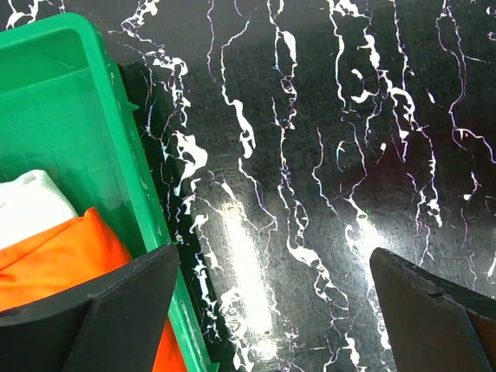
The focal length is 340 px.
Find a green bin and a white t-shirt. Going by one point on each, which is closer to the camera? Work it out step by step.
Green bin: pixel (79, 113), depth: about 30.5 cm
White t-shirt: pixel (27, 205), depth: about 26.6 cm
Compare the depths: 26.6 < 30.5
Closer: white t-shirt
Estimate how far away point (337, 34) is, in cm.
29.3
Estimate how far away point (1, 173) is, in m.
0.312
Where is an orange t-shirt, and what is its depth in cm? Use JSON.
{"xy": [69, 260], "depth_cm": 26.4}
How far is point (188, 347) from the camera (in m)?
0.262
